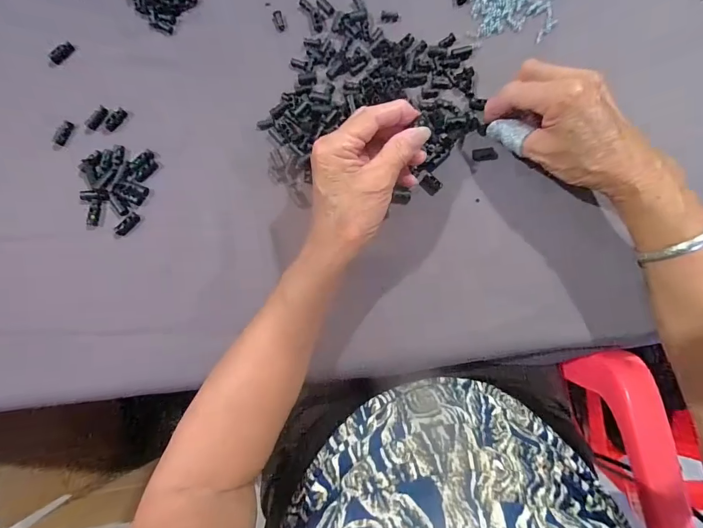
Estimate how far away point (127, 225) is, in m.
0.35
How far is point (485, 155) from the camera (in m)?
0.34
